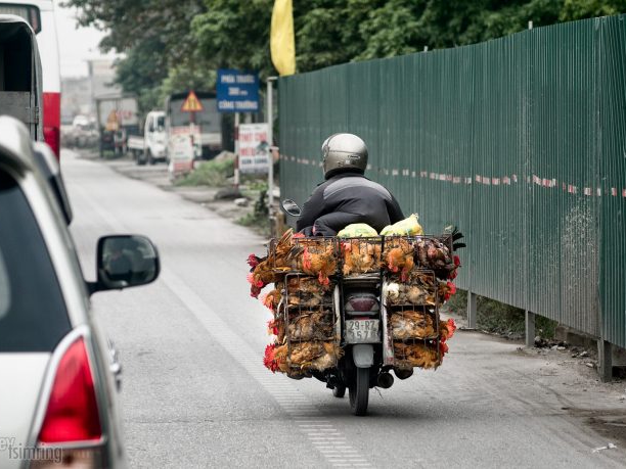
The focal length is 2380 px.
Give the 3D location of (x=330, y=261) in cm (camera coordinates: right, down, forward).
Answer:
(11, 16, 1421)

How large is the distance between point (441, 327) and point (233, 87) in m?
33.1

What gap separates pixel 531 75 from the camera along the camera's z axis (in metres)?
19.4

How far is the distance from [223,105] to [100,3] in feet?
107

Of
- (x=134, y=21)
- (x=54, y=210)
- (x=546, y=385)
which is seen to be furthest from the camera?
(x=134, y=21)

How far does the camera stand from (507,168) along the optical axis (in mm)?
20615

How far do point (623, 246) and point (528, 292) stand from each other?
3545 millimetres

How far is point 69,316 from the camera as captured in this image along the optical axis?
6.31 meters

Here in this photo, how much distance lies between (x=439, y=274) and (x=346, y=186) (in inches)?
40.5

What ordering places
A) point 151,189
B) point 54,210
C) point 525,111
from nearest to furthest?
1. point 54,210
2. point 525,111
3. point 151,189

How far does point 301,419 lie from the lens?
1444 cm

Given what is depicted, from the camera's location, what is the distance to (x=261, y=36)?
48.3 meters

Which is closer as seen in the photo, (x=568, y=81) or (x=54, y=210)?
(x=54, y=210)

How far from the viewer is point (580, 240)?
57.2ft

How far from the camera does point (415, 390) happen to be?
1621 centimetres

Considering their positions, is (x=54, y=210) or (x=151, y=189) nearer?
(x=54, y=210)

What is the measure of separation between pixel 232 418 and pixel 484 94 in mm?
7918

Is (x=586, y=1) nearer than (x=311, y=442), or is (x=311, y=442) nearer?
(x=311, y=442)

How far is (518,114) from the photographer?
2013 cm

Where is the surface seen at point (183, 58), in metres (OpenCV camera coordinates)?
(-4.21, -5.73, 77.48)

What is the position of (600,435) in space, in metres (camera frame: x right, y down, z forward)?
(1.64, 1.15, 13.56)

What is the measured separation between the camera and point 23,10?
22.0 meters

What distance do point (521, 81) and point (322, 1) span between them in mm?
25791
